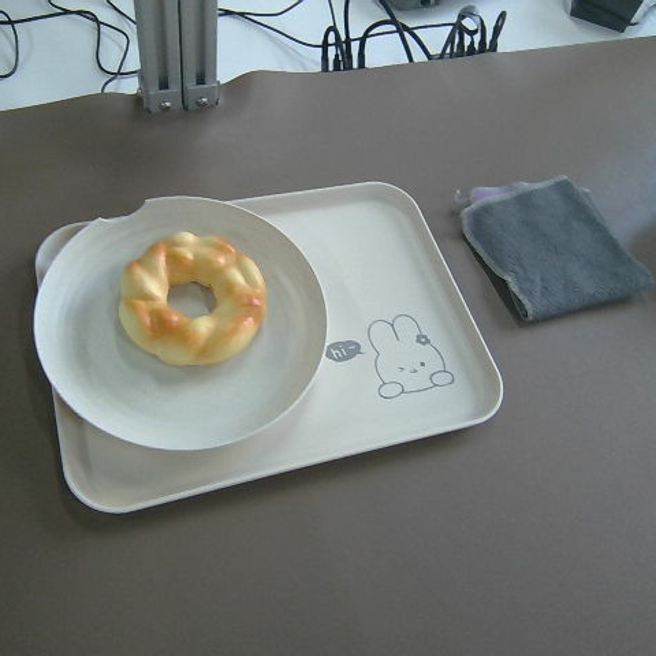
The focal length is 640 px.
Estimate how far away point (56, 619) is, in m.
0.359
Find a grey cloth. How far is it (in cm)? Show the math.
Location: (540, 235)
Opposite edges: (509, 185), (593, 305)
Size in the image = √((593 - 509)² + (305 - 185)²) = 146 px
Real size ≈ 12.8 cm
Distance from the camera = focal length × real size / size in the image = 640 × 12.8 / 146 = 56.1 cm
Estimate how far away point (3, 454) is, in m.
0.400
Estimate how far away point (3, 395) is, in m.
0.419
